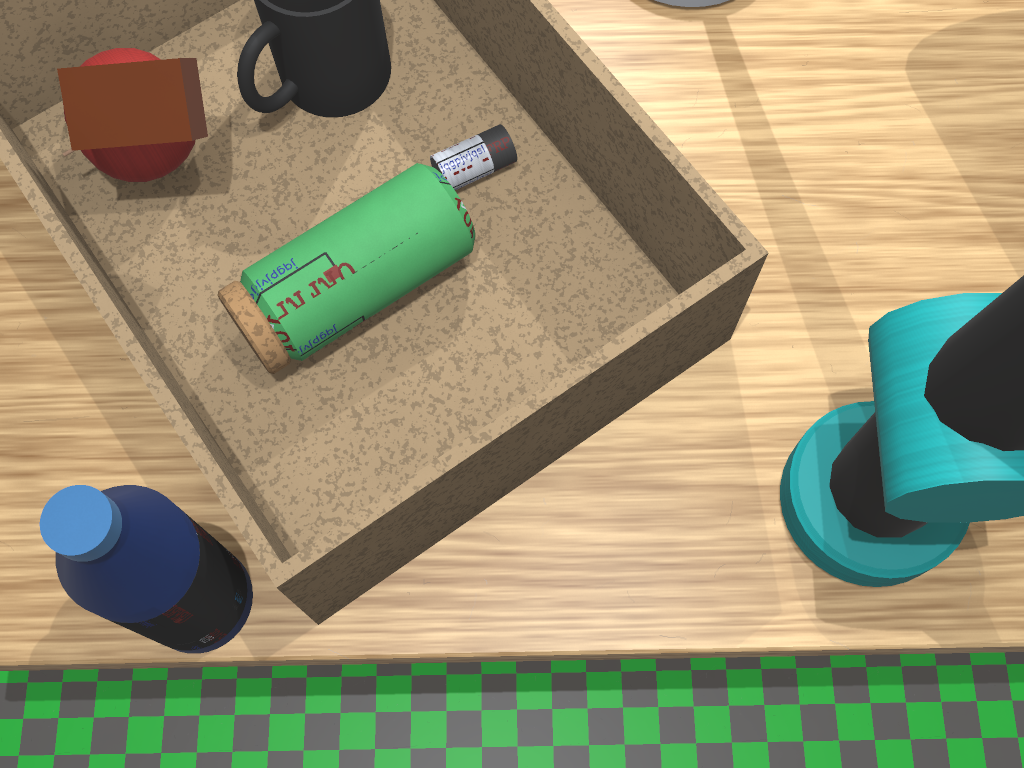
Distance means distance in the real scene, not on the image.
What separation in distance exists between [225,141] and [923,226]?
0.455 meters

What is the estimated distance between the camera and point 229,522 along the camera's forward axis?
2.256 feet

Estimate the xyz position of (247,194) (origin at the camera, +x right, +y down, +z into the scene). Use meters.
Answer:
(-0.171, -0.122, 0.758)

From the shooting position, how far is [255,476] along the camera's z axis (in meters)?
0.694

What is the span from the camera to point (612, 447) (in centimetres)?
70.1

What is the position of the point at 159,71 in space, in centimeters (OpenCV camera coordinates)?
(-19.5, -17.3, 65.1)

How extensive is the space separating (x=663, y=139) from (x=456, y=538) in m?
0.254

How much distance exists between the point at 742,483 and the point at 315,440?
0.835ft

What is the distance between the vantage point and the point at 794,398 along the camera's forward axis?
71.0 centimetres

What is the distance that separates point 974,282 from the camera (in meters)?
0.735

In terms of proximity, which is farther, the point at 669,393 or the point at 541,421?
the point at 669,393

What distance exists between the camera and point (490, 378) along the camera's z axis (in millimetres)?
713

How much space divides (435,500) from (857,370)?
0.926ft

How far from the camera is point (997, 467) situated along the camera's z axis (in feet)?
1.595

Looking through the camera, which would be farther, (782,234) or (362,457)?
(782,234)

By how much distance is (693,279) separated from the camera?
696 millimetres

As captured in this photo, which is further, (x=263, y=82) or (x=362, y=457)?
(x=263, y=82)
